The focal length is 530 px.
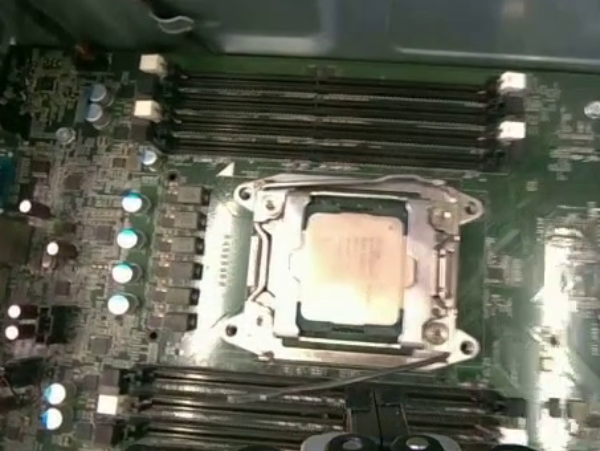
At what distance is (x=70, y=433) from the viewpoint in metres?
0.217

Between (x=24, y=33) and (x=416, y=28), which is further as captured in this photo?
(x=24, y=33)

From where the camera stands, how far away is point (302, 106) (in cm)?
22.3

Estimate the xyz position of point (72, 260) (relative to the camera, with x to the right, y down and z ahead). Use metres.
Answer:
(-0.095, 0.014, 0.227)

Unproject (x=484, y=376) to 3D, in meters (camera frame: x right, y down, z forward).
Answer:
(0.073, 0.059, 0.204)

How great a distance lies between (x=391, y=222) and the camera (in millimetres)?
208

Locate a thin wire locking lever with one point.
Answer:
(318, 384)

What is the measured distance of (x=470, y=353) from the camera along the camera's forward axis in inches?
8.04

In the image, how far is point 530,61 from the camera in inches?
8.43

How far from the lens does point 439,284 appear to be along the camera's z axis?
205mm

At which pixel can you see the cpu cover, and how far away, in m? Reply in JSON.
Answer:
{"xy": [266, 268], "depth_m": 0.214}

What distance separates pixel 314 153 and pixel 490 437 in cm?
12.9

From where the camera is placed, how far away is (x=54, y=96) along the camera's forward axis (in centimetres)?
23.8

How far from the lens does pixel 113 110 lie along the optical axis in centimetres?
23.4

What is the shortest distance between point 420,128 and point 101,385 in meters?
0.160

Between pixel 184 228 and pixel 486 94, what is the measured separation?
0.450 ft

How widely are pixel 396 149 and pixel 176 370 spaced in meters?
0.126
